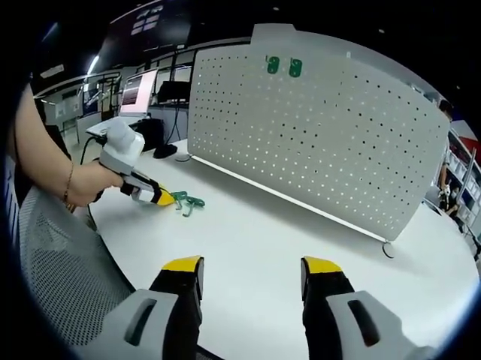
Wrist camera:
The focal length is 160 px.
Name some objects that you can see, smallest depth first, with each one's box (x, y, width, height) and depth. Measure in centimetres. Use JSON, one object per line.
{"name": "green plastic hook", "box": [289, 58, 13, 20], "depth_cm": 26.2}
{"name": "green plastic hook", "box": [265, 56, 15, 18], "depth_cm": 27.7}
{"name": "white pegboard", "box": [188, 38, 261, 202], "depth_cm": 27.8}
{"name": "green plastic hook", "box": [183, 196, 22, 22], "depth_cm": 32.5}
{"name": "green plastic hook", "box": [171, 191, 17, 19], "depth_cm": 32.8}
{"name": "laptop", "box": [86, 69, 72, 68], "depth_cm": 54.5}
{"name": "black bag", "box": [131, 118, 34, 34], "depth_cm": 214.0}
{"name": "black monitor", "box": [157, 81, 34, 23], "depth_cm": 224.4}

